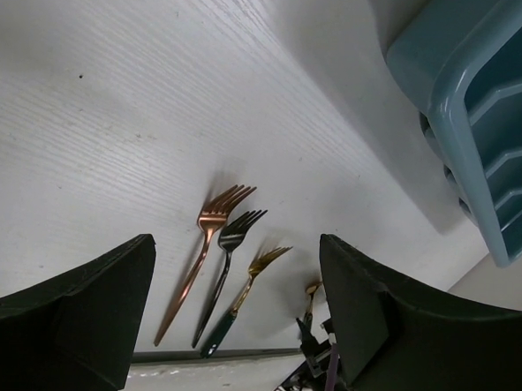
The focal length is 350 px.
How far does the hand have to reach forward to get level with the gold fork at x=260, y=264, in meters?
Along the tool axis, the gold fork at x=260, y=264 sits beyond the tool tip by 0.094 meters.
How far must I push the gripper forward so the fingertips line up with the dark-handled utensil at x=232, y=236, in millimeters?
Ignoring sideways offset, the dark-handled utensil at x=232, y=236 is ahead of the fingertips along the gripper's pointing direction by 87 millimeters.
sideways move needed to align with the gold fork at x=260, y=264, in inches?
Measured sideways from the fingers, the position of the gold fork at x=260, y=264 is 0.7 inches to the right.
